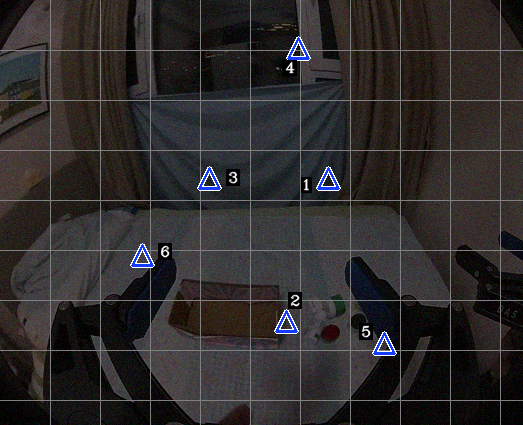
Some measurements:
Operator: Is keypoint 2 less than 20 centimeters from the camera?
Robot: Nope.
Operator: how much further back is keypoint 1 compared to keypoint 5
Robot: 72.5 centimeters.
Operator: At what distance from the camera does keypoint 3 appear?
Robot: 114.7 centimeters.
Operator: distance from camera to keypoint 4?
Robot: 83.6 centimeters.
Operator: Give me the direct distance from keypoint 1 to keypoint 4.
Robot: 78.2 centimeters.
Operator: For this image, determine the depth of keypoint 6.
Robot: 78.9 centimeters.
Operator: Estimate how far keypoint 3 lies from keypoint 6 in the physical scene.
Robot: 58.2 centimeters.
